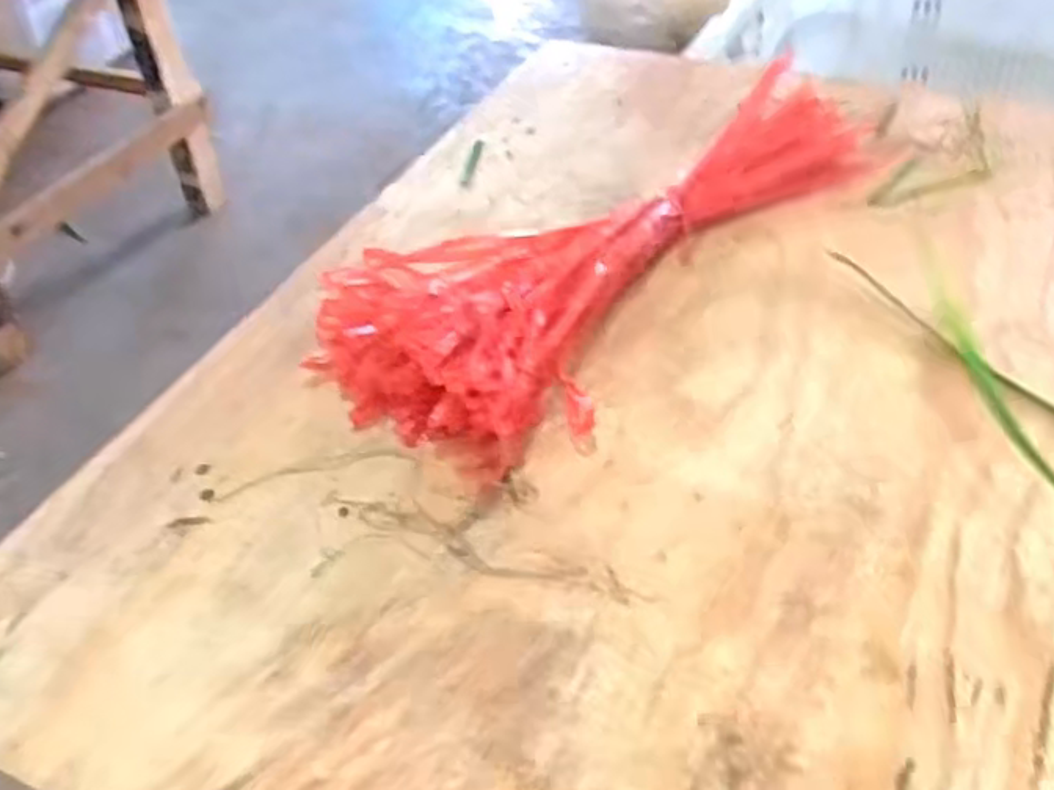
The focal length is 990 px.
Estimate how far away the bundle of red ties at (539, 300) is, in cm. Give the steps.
Endpoints: (328, 378), (860, 132)
Physical span ≈ 31.8 cm
Apparent span = √((860 − 328)² + (378 − 132)²) = 586 px
Depth = focal length × physical span / apparent span = 990 × 31.8 / 586 = 53.7 cm
